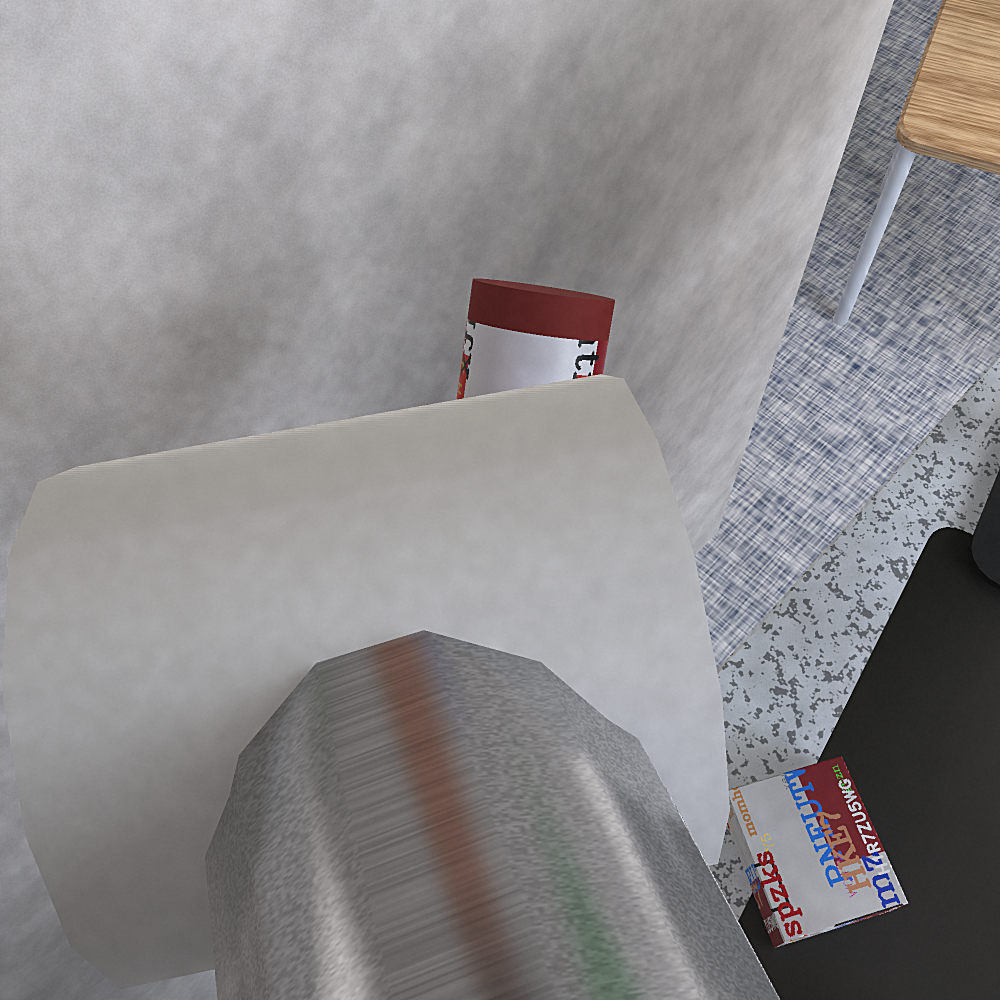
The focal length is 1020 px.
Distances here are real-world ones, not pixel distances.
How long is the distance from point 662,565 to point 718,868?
483mm

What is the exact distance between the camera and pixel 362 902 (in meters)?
0.136

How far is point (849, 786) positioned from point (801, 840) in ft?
0.145

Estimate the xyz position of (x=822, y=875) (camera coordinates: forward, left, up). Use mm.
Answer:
(569, -181, -210)

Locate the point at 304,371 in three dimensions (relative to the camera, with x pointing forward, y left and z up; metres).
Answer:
(0.582, 0.112, 0.074)

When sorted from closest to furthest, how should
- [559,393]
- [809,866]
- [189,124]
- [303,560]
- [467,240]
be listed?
[303,560], [559,393], [189,124], [809,866], [467,240]

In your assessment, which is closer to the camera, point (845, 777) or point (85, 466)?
point (85, 466)

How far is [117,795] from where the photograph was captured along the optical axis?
16.7 cm

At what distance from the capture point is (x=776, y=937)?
22.28 inches

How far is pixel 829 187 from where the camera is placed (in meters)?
1.080

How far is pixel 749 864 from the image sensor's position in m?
0.583

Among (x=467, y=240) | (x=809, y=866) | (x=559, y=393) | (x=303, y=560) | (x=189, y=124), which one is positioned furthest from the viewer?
(x=467, y=240)

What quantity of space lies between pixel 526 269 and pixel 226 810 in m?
0.577

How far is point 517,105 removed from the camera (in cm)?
57.8

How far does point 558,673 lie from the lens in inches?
6.78

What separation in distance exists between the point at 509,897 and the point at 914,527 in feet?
2.107

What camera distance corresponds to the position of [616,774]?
15.8 cm

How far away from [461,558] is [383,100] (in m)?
0.381

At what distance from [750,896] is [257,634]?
50.5 cm

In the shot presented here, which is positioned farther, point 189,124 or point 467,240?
point 467,240

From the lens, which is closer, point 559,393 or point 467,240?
point 559,393

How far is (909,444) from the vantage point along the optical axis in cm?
184.7

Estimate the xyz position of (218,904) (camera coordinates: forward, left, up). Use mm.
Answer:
(161, 45, -64)
